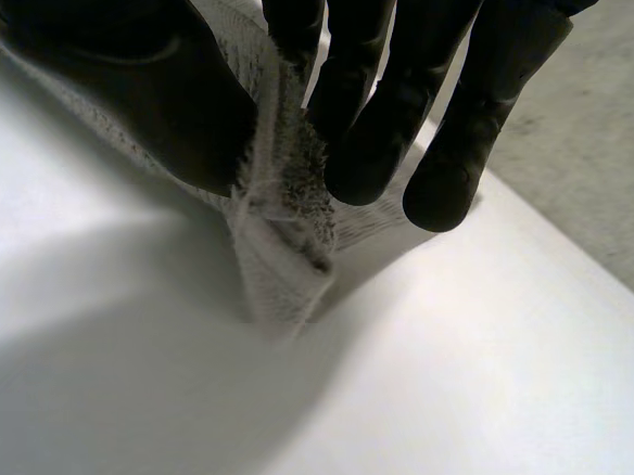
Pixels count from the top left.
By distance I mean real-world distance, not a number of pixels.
Prompt: How far is pixel (595, 376) located from pixel (519, 135)?
Response: 393 millimeters

Prompt: Identify whichever of pixel (604, 425) and pixel (568, 105) lies farther from the camera.
Response: Pixel (568, 105)

Prompt: Range to pixel (519, 135)?
Response: 573 millimeters

Prompt: Could you estimate how far pixel (333, 460) is from the camera?
Response: 124 millimeters

Prompt: Which lies at a shorter distance from the camera: pixel (350, 409) or pixel (595, 376)?
Response: Pixel (350, 409)

